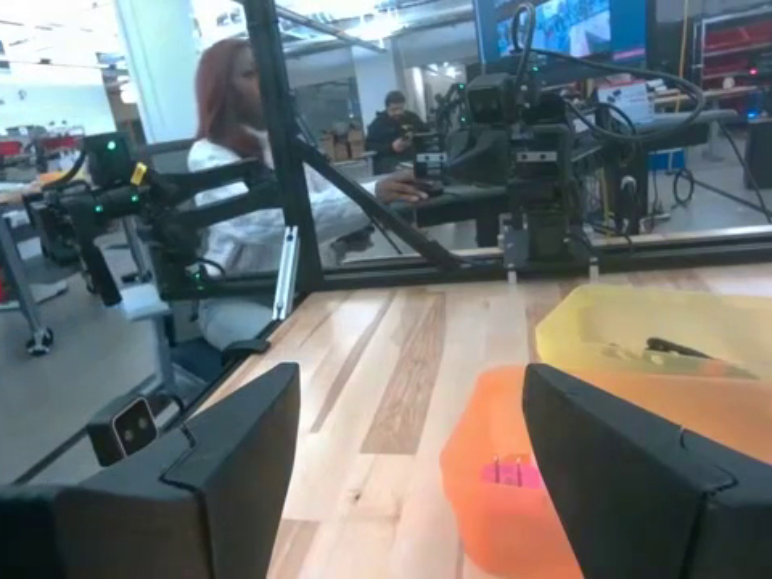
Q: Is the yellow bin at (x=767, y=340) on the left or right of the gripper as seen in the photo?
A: Right.
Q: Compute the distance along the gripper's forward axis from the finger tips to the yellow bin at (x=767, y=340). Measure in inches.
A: 10.9 inches.
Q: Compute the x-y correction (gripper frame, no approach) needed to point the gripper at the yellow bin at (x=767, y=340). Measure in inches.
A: Right by 12.2 inches, down by 4.9 inches.
